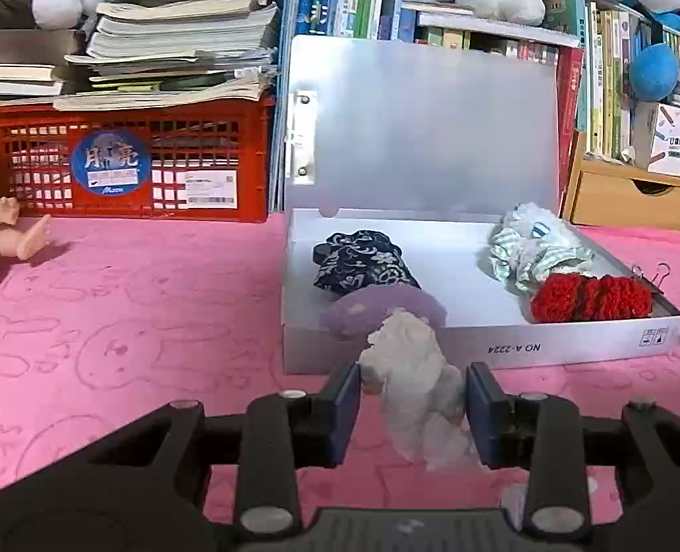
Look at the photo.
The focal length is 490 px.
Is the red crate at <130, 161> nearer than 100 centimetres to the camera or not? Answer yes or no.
yes
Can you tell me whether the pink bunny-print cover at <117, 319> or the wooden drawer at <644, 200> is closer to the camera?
the pink bunny-print cover
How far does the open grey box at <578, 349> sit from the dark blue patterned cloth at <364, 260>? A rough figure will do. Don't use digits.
seventeen centimetres
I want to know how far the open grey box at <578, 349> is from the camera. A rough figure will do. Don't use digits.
thirty-one centimetres
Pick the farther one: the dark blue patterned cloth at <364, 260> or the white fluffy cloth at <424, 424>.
the dark blue patterned cloth
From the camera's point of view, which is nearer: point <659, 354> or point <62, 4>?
point <659, 354>
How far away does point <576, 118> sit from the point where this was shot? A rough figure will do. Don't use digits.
fifty-six centimetres
